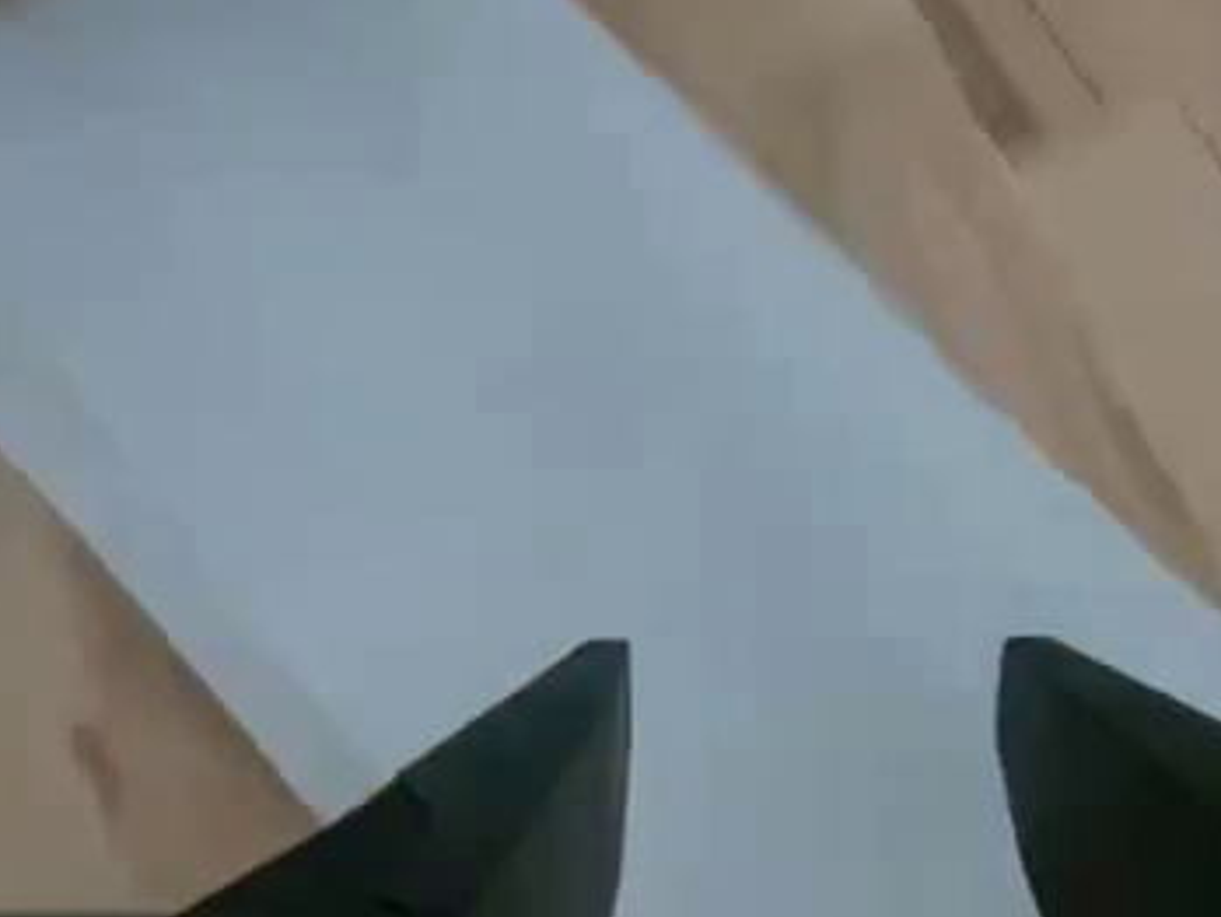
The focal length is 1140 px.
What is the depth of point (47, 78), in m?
0.208
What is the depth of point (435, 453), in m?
0.186
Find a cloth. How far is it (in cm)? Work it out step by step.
Location: (627, 519)
Endpoints: (300, 800), (826, 242)
Size in the image = √((826 - 300)² + (800 - 242)²) = 767 px
Physical size ≈ 12.3 cm
Distance from the camera = focal length × physical size / size in the image = 1140 × 12.3 / 767 = 18.3 cm
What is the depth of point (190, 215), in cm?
20.0
